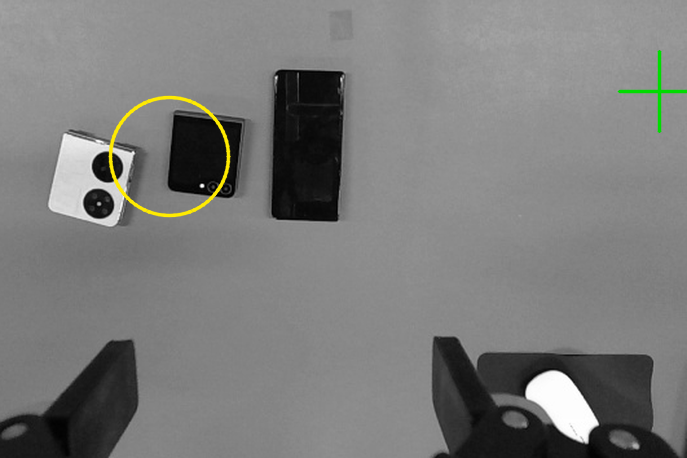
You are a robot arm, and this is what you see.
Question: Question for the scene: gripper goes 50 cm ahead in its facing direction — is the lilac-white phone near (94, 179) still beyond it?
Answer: No.

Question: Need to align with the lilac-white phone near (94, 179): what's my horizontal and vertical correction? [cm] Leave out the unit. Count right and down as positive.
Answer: [-22.2, -1.0]

